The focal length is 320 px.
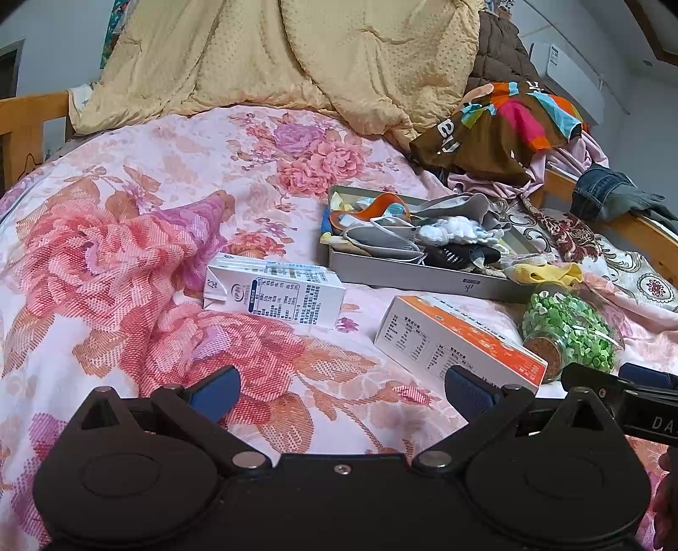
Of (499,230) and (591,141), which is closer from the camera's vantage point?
(499,230)

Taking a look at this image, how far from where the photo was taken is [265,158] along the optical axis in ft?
1.993

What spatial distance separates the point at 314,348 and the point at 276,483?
0.496ft

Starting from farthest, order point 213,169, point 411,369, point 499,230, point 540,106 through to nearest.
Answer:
point 540,106, point 213,169, point 499,230, point 411,369

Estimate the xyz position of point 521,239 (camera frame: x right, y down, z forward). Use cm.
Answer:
(32.9, -9.9, 51.5)

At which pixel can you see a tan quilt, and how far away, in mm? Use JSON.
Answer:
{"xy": [275, 55], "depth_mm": 727}

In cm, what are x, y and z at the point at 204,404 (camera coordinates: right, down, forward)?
(-5.1, 4.1, 10.4)

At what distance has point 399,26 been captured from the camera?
84.1 centimetres

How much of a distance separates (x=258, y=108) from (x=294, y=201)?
37.2cm

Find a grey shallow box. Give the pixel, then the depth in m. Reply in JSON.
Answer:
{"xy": [407, 277], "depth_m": 0.353}

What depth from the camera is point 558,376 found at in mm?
256

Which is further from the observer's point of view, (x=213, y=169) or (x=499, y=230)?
(x=213, y=169)

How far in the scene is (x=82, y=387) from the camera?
0.103 m

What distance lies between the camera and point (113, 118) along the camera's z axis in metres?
0.461

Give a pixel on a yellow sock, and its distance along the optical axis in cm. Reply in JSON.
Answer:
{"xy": [547, 271], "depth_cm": 32.6}

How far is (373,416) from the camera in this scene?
0.166m

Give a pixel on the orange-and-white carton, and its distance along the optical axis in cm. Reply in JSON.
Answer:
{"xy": [457, 343], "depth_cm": 20.6}

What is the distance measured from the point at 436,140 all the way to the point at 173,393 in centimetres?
84.8

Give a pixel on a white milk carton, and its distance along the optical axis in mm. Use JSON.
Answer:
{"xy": [275, 290], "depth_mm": 244}

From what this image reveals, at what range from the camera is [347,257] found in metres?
0.336

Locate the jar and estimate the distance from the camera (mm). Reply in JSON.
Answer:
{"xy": [568, 330], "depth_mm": 275}

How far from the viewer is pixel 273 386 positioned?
172mm

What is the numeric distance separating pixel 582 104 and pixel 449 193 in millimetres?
1752
